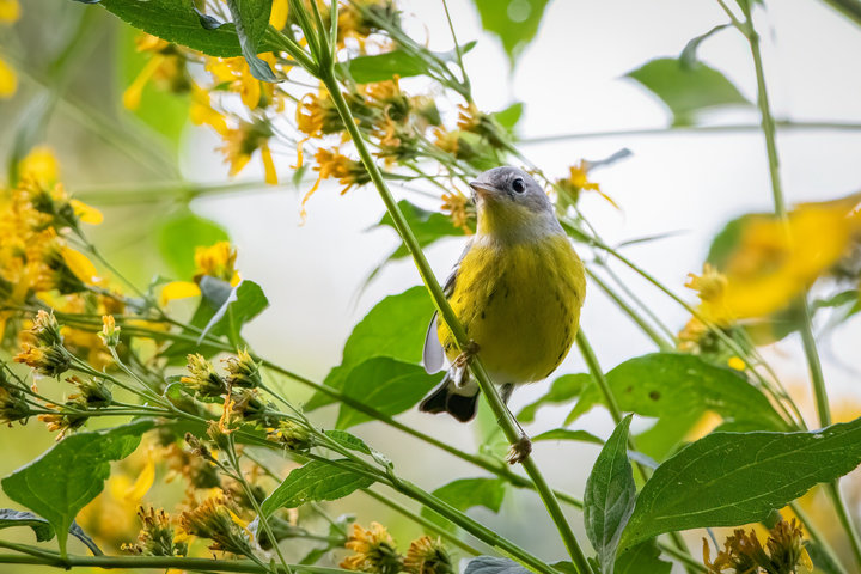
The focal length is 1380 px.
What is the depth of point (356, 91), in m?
0.545
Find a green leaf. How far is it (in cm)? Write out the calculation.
Position in the image: (683, 391)
Opposite edges: (590, 386), (779, 415)
Size in pixels = √((779 − 590)² + (415 − 386)²) = 191 px
True size ≈ 7.2 cm
Distance from the camera = focal length × true size ÷ size in pixels = 1380 × 7.2 ÷ 191 = 52.0 cm
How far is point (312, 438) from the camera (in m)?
0.447
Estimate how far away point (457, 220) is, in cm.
54.2
